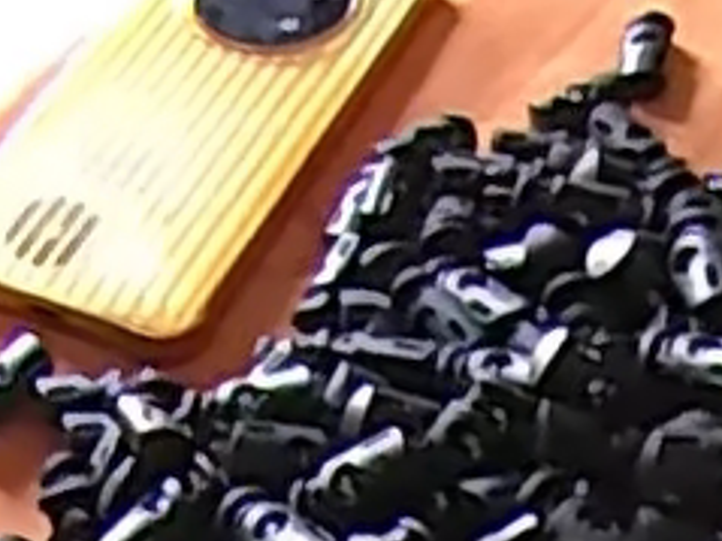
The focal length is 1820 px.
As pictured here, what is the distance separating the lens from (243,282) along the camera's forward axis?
1.463ft

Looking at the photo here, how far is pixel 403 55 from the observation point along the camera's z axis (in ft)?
1.672

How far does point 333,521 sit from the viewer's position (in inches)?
13.47

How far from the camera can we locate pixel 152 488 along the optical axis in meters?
0.362

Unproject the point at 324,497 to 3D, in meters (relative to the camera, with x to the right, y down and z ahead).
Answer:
(-0.007, 0.043, 0.348)

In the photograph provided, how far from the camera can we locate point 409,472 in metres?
0.346

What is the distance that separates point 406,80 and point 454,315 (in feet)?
0.410

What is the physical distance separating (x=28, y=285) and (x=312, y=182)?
0.259 feet

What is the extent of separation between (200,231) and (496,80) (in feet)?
0.333

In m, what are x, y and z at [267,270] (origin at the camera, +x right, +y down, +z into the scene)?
(-0.023, 0.000, 0.449)

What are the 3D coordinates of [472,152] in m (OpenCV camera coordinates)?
(0.028, -0.030, 0.466)

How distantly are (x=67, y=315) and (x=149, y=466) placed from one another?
83mm

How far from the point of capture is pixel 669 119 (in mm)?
486

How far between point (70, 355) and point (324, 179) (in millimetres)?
87

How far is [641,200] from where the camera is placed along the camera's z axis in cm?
41.6

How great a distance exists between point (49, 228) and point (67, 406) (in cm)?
5.8

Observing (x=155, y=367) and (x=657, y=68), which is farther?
(x=657, y=68)

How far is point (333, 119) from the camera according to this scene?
0.487 m

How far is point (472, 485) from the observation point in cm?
34.7
